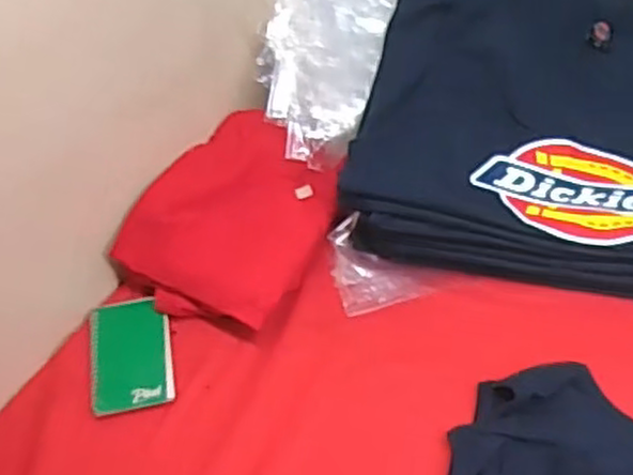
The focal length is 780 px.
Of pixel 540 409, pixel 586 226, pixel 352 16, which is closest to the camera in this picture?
pixel 540 409

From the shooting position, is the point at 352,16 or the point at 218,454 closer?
the point at 218,454

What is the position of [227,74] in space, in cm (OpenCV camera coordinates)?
(-10.7, -19.6, 93.4)

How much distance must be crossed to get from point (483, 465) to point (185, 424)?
291mm

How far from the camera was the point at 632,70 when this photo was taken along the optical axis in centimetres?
87.5

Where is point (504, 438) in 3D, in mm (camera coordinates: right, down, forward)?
(168, 179, 692)

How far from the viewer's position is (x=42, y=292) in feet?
2.69

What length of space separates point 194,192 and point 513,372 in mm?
403

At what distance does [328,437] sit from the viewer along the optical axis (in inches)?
28.78

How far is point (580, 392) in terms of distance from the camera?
72.2 centimetres

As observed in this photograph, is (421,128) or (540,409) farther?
(421,128)

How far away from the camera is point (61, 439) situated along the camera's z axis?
2.510ft

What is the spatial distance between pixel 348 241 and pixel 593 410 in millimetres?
330

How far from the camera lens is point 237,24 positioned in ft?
3.00

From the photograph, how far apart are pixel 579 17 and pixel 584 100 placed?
0.09 metres

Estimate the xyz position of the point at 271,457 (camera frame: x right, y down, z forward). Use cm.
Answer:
(-4.3, 20.7, 72.9)

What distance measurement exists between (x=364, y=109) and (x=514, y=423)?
0.39 m

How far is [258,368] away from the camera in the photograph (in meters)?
0.80

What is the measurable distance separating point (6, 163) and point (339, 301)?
36.4cm

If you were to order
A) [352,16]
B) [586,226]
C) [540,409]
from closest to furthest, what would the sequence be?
[540,409] < [586,226] < [352,16]

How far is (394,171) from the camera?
841 mm

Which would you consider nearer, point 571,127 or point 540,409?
point 540,409

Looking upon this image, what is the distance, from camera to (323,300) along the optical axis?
844 mm
